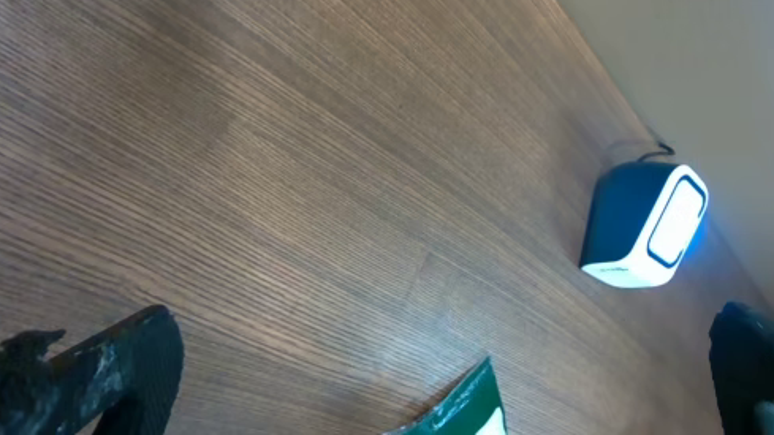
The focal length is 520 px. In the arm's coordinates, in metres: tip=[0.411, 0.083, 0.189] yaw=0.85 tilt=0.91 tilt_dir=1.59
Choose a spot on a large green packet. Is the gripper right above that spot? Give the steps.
Large green packet: pixel (467, 397)
Spot straight below the gripper: (150, 253)
Gap right in the picture: about 0.218 m
Gap up in the picture: about -0.118 m
Picture right, in the arm's axes = (cos(yaw), sin(yaw)) = (cos(0.85), sin(0.85)) = (0.660, 0.751)
Picture up, in the arm's axes = (-sin(yaw), cos(yaw)) = (-0.751, 0.660)
Move = gap right * picture right + gap up * picture up = 0.218 * (0.660, 0.751) + (-0.118) * (-0.751, 0.660) = (0.232, 0.086) m
New position = tip + move = (0.411, 0.083) + (0.232, 0.086) = (0.643, 0.169) m
Distance to move = sqrt(0.232^2 + 0.086^2) = 0.247 m
Lined up (within 0.02 m)? 0.247 >= 0.02, so no
